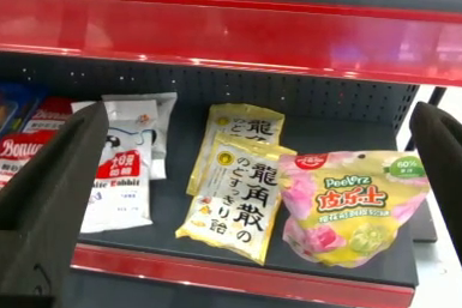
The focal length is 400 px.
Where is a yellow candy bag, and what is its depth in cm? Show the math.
Position in the image: (354, 193)
Edge pixels: (289, 211), (416, 206)
Size in pixels = √((416 − 289)² + (211 − 206)²) = 127 px
Actual size ≈ 14.8 cm
Depth = focal length × actual size ÷ size in pixels = 400 × 14.8 ÷ 127 = 46.6 cm
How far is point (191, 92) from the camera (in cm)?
73.1
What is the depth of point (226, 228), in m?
0.561
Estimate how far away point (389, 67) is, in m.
0.217
